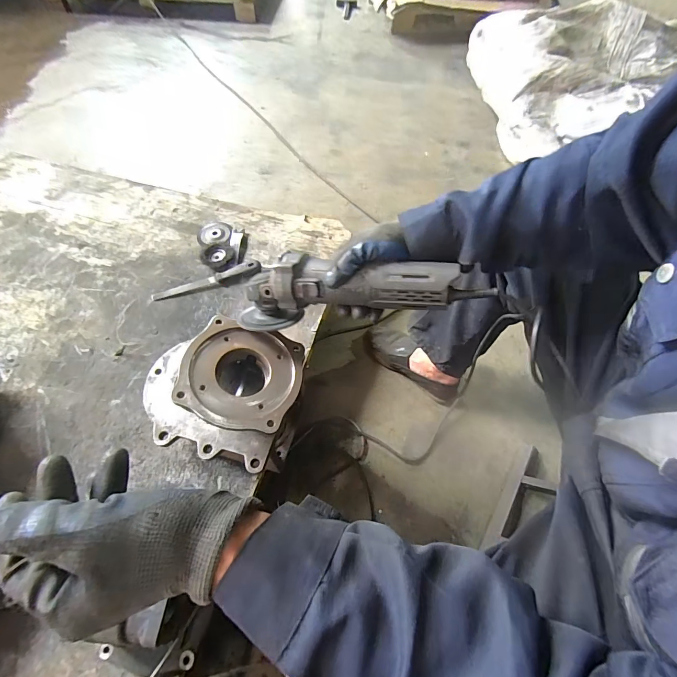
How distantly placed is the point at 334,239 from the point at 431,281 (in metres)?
0.56

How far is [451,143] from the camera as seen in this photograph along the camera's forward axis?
1.45m

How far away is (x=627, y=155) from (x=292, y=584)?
42.6 cm

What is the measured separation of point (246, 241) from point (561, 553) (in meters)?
0.89

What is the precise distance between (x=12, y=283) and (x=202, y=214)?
49.4 cm

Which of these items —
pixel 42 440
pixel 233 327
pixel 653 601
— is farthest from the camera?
pixel 42 440

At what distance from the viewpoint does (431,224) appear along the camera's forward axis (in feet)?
1.38

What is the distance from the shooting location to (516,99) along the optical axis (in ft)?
4.22

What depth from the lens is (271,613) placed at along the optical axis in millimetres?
198

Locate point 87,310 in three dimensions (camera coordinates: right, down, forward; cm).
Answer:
(-59.1, -6.6, 84.3)

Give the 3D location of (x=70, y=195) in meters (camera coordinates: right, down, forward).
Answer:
(-0.809, -0.430, 1.081)

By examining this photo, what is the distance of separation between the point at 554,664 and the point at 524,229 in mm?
373

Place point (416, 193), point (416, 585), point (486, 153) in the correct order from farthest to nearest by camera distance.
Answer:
1. point (486, 153)
2. point (416, 193)
3. point (416, 585)

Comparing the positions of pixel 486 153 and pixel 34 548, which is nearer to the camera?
pixel 34 548

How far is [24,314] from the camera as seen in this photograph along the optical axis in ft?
2.75

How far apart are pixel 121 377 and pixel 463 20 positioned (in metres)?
2.53

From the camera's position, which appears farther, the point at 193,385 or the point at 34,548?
the point at 193,385

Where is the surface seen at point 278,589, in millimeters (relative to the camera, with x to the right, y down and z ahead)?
(-34, 142, 203)

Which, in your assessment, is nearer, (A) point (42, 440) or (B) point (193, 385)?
(B) point (193, 385)

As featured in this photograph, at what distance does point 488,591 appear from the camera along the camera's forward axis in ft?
0.70

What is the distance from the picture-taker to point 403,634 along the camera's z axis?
0.20 meters

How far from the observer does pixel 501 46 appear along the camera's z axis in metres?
1.31

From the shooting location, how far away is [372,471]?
2.565 ft
